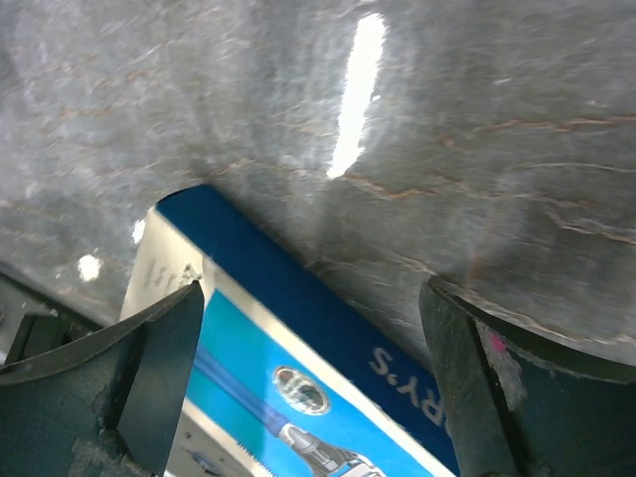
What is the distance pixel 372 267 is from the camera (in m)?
0.159

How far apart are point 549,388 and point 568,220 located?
0.071 m

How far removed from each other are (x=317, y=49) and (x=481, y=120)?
2.35 inches

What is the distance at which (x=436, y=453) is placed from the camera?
0.470ft

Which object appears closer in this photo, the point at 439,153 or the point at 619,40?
the point at 619,40

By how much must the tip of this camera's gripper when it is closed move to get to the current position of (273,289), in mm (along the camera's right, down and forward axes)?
(-15, -1, 7)

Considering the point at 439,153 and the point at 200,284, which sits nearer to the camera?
the point at 439,153

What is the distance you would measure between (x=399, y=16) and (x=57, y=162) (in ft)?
0.692

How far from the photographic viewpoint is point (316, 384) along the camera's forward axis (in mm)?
156

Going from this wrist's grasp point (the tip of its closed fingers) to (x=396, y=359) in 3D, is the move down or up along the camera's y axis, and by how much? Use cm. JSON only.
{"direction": "down", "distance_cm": 3.0}

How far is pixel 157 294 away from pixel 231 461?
0.172 metres

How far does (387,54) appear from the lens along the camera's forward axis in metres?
0.124

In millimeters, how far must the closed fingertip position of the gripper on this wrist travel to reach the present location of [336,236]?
27

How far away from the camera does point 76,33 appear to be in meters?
0.179

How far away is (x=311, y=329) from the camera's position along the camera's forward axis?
0.154m

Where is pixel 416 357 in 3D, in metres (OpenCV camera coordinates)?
(0.043, 0.051, 0.167)

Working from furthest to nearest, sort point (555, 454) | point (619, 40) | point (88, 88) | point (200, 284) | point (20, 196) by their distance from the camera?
point (20, 196)
point (88, 88)
point (200, 284)
point (619, 40)
point (555, 454)

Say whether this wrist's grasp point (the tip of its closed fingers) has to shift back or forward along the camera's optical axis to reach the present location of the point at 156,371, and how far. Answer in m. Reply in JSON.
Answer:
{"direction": "back", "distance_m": 0.043}

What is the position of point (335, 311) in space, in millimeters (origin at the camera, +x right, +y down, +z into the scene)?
(8, 31, 166)

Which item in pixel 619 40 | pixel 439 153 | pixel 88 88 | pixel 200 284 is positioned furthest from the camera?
pixel 88 88

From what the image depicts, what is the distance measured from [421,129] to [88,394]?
0.116 m

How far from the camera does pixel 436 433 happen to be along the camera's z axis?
14.9 cm

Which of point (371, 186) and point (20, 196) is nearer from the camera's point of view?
point (371, 186)

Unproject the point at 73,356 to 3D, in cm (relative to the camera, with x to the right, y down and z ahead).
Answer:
(-5.2, 2.5, 8.2)

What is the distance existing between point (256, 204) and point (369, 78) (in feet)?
0.238

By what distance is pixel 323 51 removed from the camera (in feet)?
0.433

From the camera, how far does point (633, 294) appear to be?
12.0 centimetres
